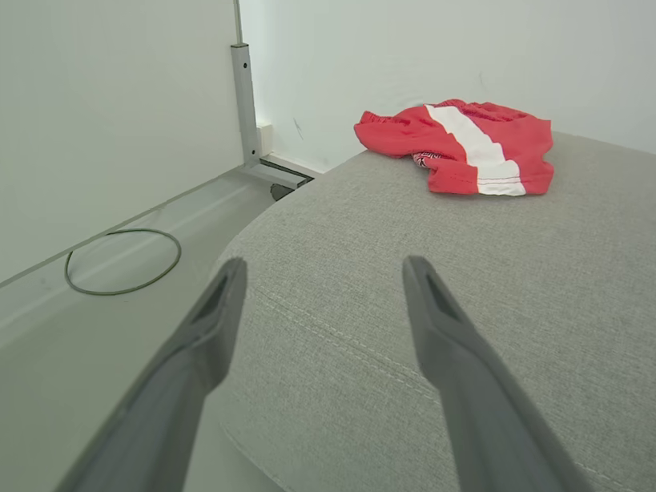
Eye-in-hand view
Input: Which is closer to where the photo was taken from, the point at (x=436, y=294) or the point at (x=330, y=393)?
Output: The point at (x=436, y=294), it seems.
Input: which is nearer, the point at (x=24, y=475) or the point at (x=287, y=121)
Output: The point at (x=24, y=475) is closest.
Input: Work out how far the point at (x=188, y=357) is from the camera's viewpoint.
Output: About 73 mm.
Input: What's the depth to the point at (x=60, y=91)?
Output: The point at (x=60, y=91) sits about 646 mm away.
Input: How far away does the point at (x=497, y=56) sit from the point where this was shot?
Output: I'd estimate 692 mm.
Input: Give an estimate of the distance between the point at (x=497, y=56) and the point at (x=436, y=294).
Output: Around 744 mm, point to point.
